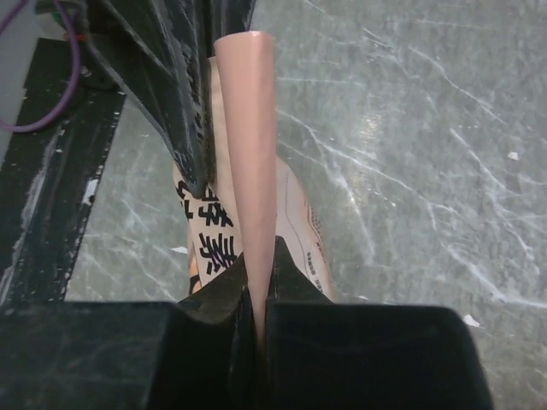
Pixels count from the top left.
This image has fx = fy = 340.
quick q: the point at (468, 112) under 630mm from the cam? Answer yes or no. Yes
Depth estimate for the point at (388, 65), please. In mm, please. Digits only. 370
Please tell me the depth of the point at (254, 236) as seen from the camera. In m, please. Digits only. 0.092
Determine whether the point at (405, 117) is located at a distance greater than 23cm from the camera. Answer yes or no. Yes
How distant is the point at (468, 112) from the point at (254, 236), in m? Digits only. 0.353
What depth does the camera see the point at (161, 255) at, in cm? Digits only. 36.2
